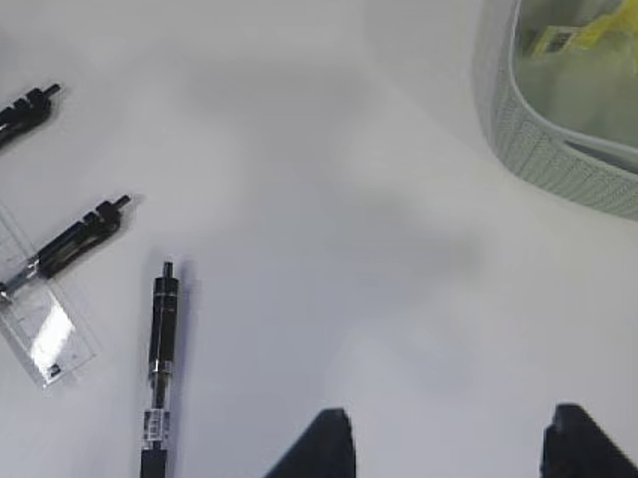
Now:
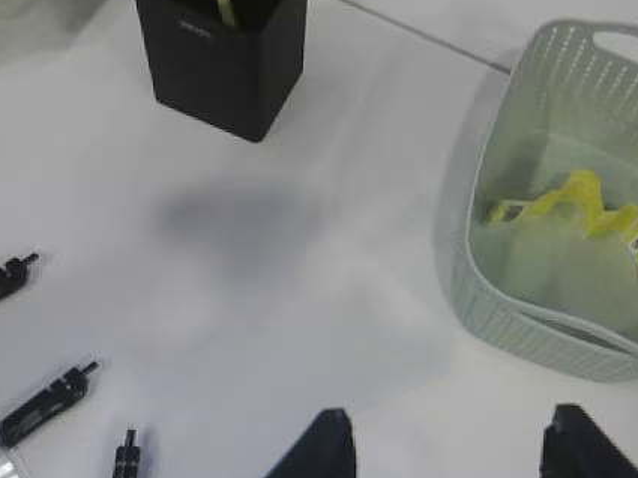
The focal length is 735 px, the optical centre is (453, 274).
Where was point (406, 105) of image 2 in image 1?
out of view
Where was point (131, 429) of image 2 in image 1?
[168, 261]
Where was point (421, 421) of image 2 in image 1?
[459, 260]
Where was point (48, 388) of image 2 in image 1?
[82, 220]
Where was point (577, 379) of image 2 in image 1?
[622, 220]
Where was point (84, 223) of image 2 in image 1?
[105, 50]
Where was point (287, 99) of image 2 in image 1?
out of view
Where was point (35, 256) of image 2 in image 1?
[56, 87]
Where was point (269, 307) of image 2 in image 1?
[301, 142]
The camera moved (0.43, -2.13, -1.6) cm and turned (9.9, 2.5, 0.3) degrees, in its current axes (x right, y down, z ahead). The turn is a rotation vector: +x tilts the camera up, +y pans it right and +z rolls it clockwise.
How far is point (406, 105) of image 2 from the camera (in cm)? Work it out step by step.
In image 1: out of view, so can't triangulate
Estimated depth: about 52.3 cm
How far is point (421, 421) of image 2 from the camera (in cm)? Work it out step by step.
In image 1: (459, 260)
Lens distortion: small
Corrected for the turn = (459, 260) rotated by (-9.9, -2.5, -0.3) degrees = (427, 388)
Parallax in y = 388 - 421 = -33 px
Pixels from centre = 388 - 274 = 114 px
Depth = (focal length * move down - pixels from centre * move ahead) / parallax = (735 * (-2.13) - 114 * (-1.6)) / (-33) = (-1565.55 - (-182.4)) / (-33) = -1383.15 / (-33) = 41.9 cm
